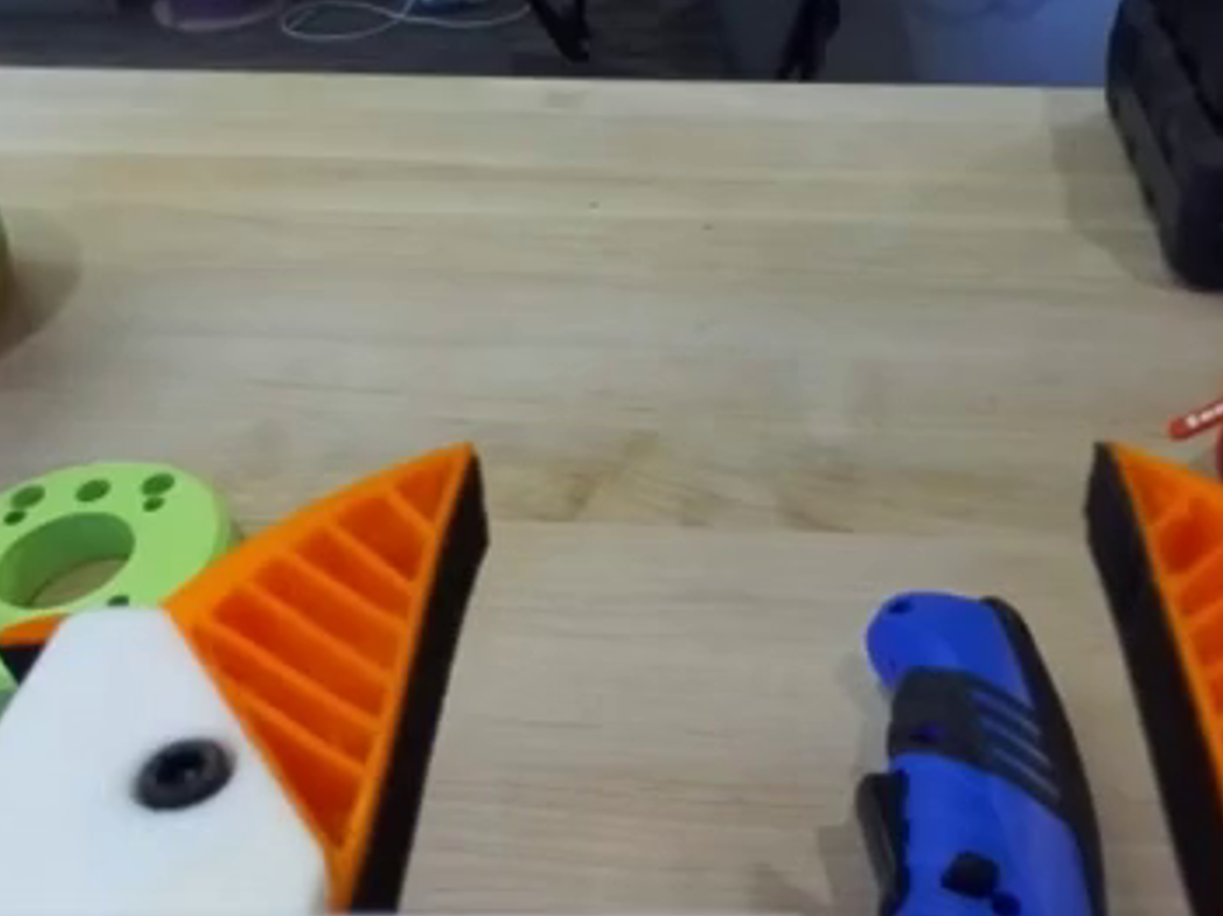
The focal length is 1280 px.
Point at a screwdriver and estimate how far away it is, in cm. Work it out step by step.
Position in the image: (980, 841)
Edges: (865, 848), (1094, 832)
Span in pixels = sqrt((1094 - 865)^2 + (848 - 832)^2) = 230 px
Real span: about 5.1 cm
Distance = focal length * real span / span in pixels = 1280 * 5.1 / 230 = 28.4 cm
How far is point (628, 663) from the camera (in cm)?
36.1
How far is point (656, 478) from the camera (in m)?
0.419
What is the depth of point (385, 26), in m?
2.836
